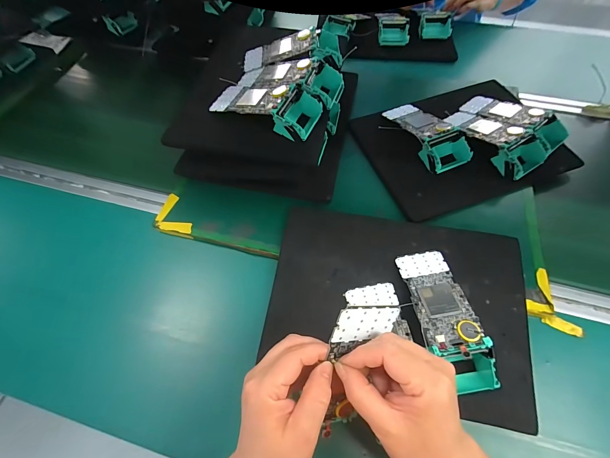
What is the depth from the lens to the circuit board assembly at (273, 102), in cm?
45.3
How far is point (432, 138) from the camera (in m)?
0.499
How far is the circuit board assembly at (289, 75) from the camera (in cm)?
48.4
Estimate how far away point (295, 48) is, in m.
0.501
